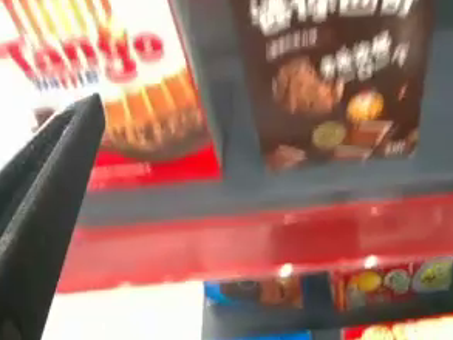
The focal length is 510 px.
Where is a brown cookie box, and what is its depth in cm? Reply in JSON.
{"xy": [333, 22], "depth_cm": 23.4}
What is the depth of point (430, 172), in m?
0.290
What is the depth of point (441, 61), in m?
0.351
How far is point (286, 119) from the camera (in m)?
0.276
